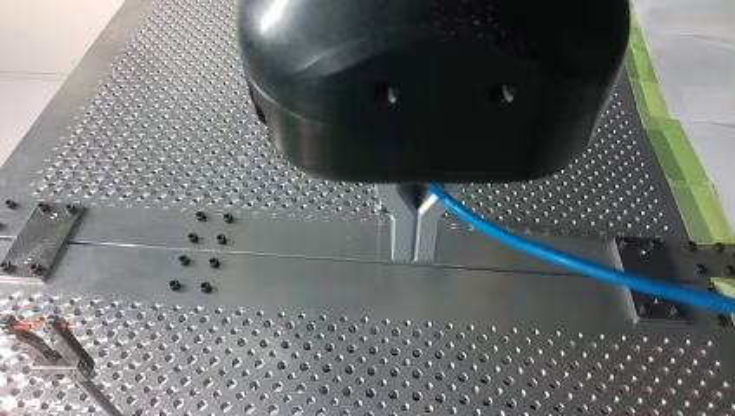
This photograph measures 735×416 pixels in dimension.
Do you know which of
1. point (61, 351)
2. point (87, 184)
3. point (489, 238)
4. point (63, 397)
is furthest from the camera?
point (87, 184)

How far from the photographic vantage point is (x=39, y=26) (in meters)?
1.569

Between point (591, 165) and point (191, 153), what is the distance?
1.598ft

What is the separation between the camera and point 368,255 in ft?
1.796

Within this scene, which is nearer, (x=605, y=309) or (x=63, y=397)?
(x=63, y=397)

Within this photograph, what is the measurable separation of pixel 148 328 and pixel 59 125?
344 millimetres

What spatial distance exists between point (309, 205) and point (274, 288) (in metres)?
0.115

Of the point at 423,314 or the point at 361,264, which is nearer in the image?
the point at 423,314

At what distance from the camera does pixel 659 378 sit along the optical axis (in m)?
0.468

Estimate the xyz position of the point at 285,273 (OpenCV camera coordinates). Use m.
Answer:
(-0.089, 0.049, 0.532)

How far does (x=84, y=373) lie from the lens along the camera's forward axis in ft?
1.144

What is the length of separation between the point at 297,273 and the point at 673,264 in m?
0.386

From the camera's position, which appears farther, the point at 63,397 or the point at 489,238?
the point at 489,238

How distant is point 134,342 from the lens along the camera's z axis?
18.87 inches

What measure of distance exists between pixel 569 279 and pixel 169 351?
15.35 inches

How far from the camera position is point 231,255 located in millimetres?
545

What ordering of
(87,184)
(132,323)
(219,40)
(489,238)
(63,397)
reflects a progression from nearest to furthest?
(63,397)
(132,323)
(489,238)
(87,184)
(219,40)

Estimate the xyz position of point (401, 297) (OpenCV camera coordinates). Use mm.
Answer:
(27, 71, 516)

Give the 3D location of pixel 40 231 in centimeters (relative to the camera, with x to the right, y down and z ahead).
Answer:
(-34.9, 0.7, 55.4)

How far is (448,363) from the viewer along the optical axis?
472 mm

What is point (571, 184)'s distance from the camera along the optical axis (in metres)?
0.618

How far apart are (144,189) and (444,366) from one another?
1.271 feet

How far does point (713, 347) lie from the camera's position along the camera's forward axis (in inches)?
19.21
